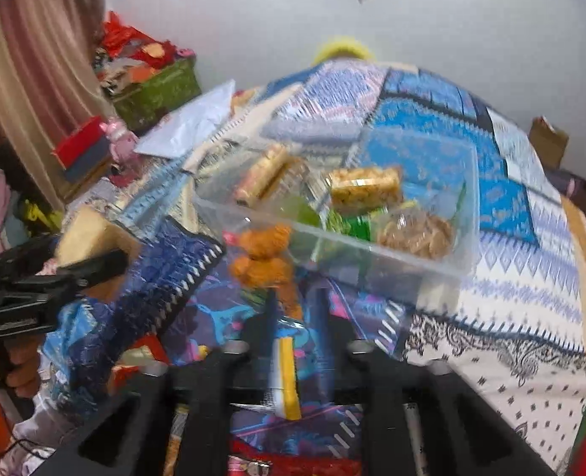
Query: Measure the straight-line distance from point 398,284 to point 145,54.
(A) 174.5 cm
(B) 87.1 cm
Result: A
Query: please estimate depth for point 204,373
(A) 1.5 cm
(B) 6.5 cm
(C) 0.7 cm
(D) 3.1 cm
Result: B
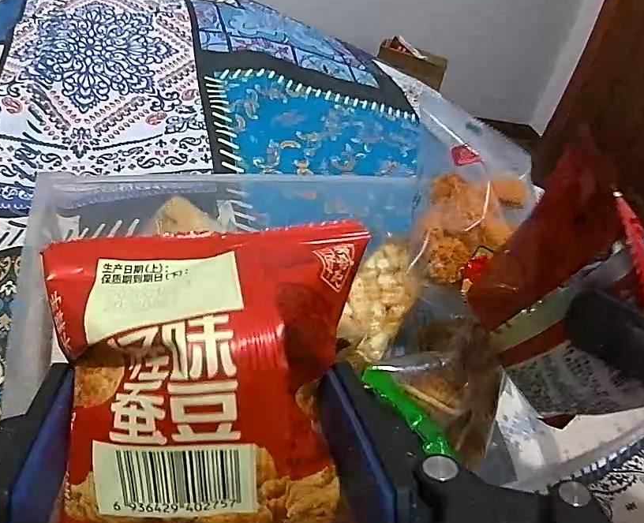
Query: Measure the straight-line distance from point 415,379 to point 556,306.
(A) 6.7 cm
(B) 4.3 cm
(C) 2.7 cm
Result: A
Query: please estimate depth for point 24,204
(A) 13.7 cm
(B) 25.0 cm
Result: B
